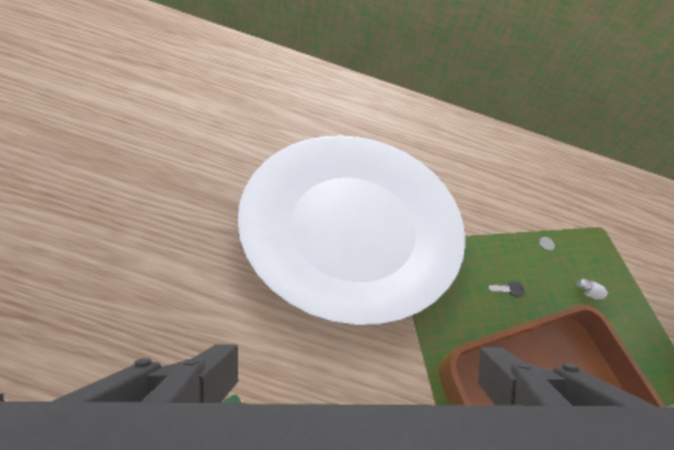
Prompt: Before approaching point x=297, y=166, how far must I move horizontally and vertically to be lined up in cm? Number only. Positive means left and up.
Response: (+8.2, +13.5)

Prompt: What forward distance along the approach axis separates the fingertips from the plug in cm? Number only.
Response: 29.3

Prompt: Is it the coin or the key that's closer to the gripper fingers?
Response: key

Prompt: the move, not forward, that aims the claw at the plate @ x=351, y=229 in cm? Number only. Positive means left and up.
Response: (+1.1, +5.5)

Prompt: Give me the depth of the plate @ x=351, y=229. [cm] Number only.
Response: 42.9

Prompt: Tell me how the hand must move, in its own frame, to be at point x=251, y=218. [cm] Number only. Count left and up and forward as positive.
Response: (+12.2, +6.7, +26.3)

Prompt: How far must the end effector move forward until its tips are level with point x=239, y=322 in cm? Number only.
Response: 21.5

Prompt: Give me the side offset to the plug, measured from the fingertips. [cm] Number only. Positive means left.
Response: -28.9

